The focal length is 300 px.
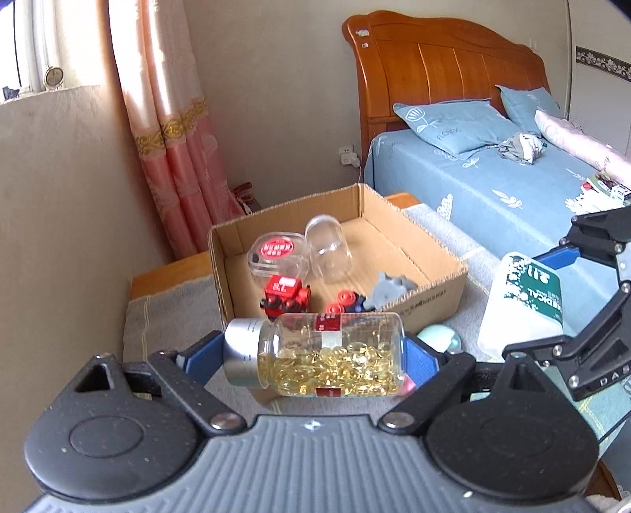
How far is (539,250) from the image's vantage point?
586 mm

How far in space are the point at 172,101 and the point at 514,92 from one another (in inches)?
73.43

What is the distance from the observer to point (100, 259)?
36.1cm

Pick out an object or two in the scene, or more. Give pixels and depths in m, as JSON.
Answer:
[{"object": "cardboard box", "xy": [434, 294], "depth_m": 0.273}, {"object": "mint-green case", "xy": [438, 337], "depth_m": 0.285}]

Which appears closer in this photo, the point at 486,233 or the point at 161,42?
the point at 161,42

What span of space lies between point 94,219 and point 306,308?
1.169 ft

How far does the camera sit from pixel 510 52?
1.225 meters

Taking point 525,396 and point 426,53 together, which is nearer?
point 525,396

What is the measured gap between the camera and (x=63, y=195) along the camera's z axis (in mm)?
277

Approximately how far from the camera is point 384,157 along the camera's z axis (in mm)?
1218

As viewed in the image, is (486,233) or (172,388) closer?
(172,388)

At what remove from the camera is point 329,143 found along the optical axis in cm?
141.8

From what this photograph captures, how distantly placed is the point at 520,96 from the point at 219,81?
173.0 centimetres

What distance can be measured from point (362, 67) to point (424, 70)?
35.6cm

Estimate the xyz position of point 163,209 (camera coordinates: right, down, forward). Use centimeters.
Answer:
(-37.4, -13.7, 66.4)

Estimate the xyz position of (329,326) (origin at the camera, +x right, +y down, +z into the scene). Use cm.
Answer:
(0.8, 2.8, 13.2)

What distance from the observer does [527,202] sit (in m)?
0.708

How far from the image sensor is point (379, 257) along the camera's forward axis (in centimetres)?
40.3
